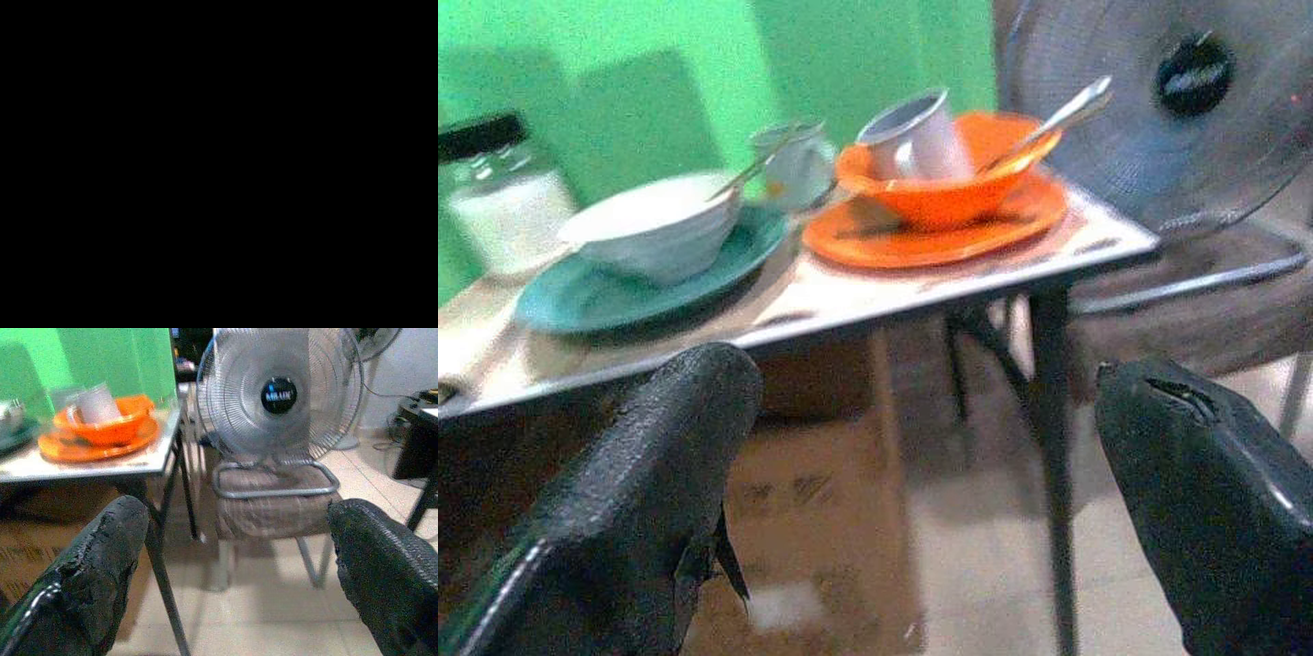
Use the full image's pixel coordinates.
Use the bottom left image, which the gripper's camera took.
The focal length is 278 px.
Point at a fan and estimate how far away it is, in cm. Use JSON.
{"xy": [281, 395], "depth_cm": 69.2}
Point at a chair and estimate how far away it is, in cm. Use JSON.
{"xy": [274, 502], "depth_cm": 76.6}
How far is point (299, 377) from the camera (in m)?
0.69
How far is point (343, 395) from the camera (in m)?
0.70
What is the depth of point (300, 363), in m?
0.69
